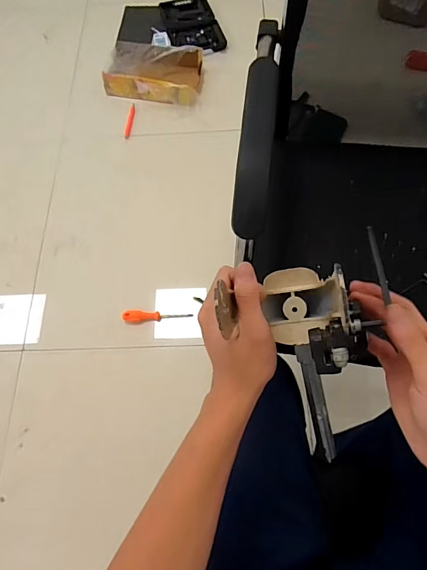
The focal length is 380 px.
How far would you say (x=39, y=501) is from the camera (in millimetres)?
968

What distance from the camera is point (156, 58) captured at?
1428mm

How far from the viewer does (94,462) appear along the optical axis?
3.335ft

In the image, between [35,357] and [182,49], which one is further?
[182,49]

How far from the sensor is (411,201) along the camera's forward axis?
0.694 metres

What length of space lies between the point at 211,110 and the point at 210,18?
1.648ft

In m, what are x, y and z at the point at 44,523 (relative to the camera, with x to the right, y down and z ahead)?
(-0.429, 0.607, 0.955)

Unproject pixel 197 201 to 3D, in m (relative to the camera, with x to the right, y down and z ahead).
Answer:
(-0.054, -0.283, 1.266)

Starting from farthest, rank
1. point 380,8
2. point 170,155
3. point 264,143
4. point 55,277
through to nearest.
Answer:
point 380,8 > point 170,155 > point 55,277 > point 264,143

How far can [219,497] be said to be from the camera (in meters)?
0.326

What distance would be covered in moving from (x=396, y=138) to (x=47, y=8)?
5.288 ft

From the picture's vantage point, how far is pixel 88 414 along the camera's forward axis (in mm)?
1031

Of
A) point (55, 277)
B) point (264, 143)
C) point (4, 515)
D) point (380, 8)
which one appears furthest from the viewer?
point (380, 8)

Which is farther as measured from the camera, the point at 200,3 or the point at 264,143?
the point at 200,3

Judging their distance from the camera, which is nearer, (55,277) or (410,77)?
(55,277)

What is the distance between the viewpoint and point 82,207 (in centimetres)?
126.4

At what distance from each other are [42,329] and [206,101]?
39.75 inches

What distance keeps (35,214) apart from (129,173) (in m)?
0.343

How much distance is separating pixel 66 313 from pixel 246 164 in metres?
0.870

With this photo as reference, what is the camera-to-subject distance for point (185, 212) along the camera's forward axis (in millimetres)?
1260

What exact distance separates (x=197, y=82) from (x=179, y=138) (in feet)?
0.947

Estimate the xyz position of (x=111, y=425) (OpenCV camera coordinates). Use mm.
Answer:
(-281, 387, 1039)

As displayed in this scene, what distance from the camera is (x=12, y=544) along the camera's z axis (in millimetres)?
935
